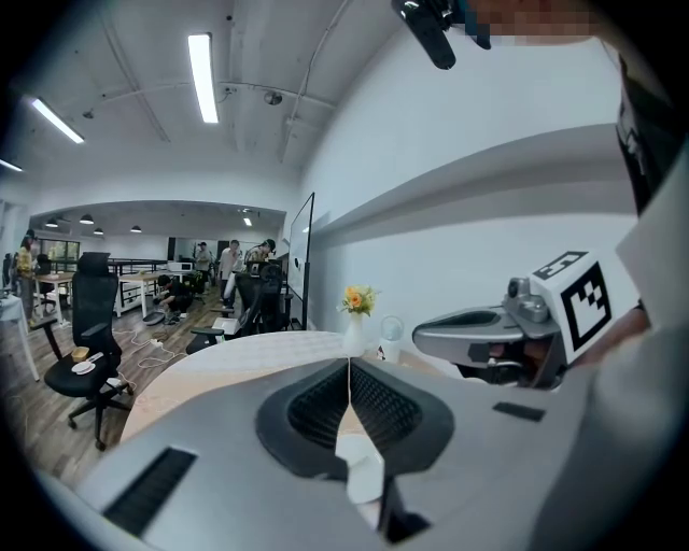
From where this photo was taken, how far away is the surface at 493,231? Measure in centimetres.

41.6cm.

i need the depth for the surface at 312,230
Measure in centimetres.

170.0cm.

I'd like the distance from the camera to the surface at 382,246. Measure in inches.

36.8in.

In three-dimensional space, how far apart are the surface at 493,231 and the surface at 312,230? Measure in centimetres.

157.4cm.

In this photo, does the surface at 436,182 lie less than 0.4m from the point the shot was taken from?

No.

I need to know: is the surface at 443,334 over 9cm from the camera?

Yes.

